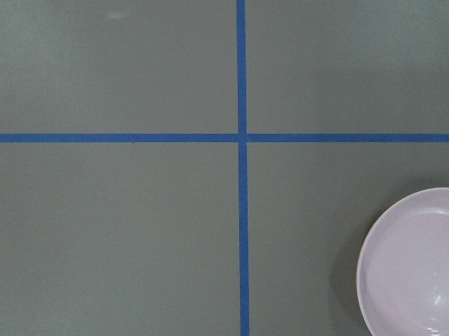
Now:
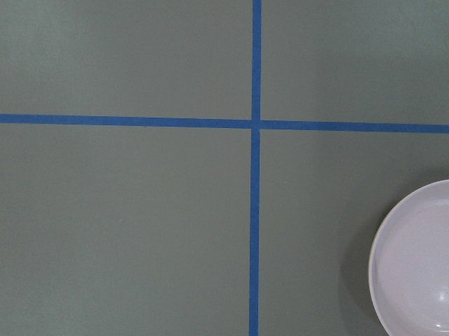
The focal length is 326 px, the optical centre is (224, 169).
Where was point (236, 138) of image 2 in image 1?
[223, 152]
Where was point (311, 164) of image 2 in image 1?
[298, 176]
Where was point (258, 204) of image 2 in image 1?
[247, 216]
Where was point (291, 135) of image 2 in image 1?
[278, 147]
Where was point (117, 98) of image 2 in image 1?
[105, 115]
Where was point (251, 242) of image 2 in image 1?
[241, 254]
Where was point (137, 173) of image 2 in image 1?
[127, 189]
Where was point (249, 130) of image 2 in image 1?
[236, 143]
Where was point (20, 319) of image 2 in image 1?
out of view
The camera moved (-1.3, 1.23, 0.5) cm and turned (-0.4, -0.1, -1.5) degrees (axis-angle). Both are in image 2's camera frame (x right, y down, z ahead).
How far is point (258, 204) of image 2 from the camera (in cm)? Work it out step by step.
Match in image 1: (247, 216)
Lens distortion: small
Corrected for the turn = (247, 216) rotated by (0.4, 0.1, 1.5) degrees = (246, 214)
Disparity in x = 246 − 258 = -12 px
Pixels from centre = 246 − 224 = 22 px
Depth = (focal length × move right − pixels from centre × move ahead) / disparity = (326 × (-1.3) − 22 × 0.5) / (-12) = (-423.8 − 11) / (-12) = -434.8 / (-12) = 36.2 cm
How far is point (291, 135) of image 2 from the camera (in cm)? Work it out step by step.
Match in image 1: (278, 147)
Lens distortion: small
Corrected for the turn = (278, 147) rotated by (0.4, 0.1, 1.5) degrees = (279, 146)
Disparity in x = 279 − 291 = -12 px
Pixels from centre = 279 − 224 = 55 px
Depth = (focal length × move right − pixels from centre × move ahead) / disparity = (326 × (-1.3) − 55 × 0.5) / (-12) = (-423.8 − 27.5) / (-12) = -451.3 / (-12) = 37.6 cm
